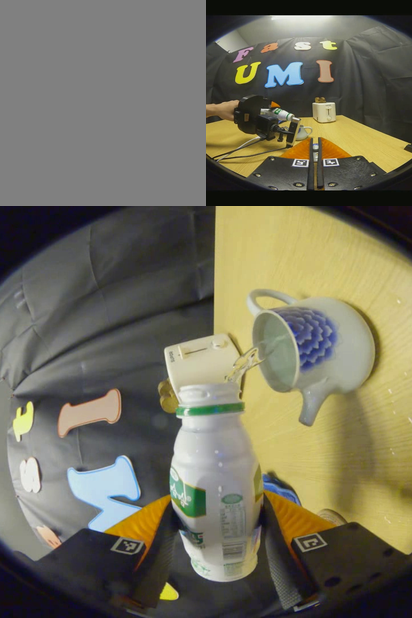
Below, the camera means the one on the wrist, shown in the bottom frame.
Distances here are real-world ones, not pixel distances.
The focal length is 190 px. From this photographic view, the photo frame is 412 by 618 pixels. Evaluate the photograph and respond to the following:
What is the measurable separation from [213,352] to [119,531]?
1.355 feet

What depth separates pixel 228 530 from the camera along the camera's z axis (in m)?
0.089

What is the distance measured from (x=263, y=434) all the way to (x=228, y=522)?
374 millimetres

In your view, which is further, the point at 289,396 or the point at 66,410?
the point at 66,410

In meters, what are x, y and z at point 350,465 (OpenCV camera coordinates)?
(0.157, 0.067, 0.149)

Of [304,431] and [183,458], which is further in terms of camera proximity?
[304,431]

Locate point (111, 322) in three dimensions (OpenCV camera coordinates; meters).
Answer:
(-0.424, -0.445, 0.652)

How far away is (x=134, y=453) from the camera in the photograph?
566mm

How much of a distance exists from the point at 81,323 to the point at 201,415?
868 millimetres

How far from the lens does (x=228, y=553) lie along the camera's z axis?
9.1 centimetres

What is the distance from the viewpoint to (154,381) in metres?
0.682

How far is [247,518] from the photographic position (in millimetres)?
90

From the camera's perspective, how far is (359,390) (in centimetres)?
11.9

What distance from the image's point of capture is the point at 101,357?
0.715 meters

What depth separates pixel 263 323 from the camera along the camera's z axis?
0.431 feet

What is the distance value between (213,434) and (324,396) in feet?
0.275

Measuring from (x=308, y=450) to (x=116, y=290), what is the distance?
2.751ft

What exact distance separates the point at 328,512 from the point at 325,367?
0.804ft

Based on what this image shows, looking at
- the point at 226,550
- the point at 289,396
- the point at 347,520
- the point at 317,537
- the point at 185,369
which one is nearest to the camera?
the point at 317,537

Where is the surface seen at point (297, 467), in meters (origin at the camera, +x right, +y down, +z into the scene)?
(0.164, 0.115, 0.293)

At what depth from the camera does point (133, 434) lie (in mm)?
593

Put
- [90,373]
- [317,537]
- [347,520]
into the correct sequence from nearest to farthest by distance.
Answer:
[317,537], [347,520], [90,373]

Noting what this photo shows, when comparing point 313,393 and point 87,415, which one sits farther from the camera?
point 87,415
